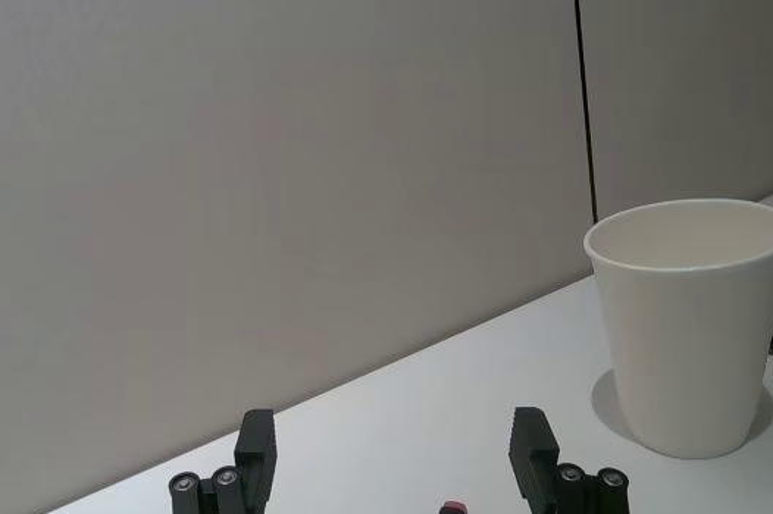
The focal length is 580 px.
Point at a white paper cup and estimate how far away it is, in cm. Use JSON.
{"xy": [689, 272], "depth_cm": 23.1}
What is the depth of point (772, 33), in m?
0.504
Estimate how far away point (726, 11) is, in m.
0.476
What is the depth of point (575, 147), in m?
0.460
